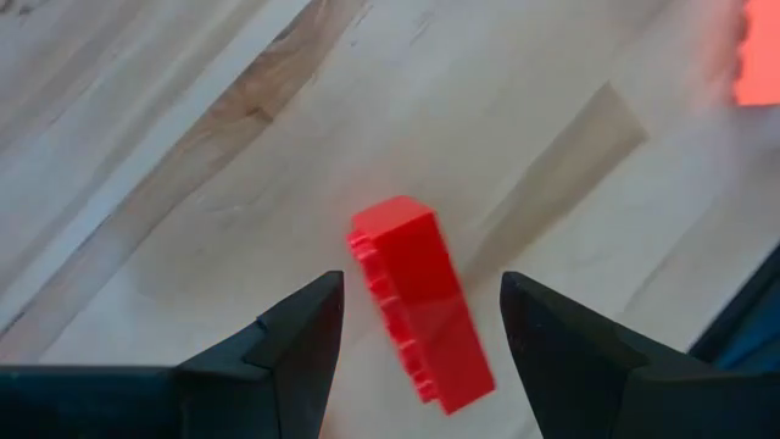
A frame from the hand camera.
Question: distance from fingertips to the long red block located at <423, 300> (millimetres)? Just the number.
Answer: 5

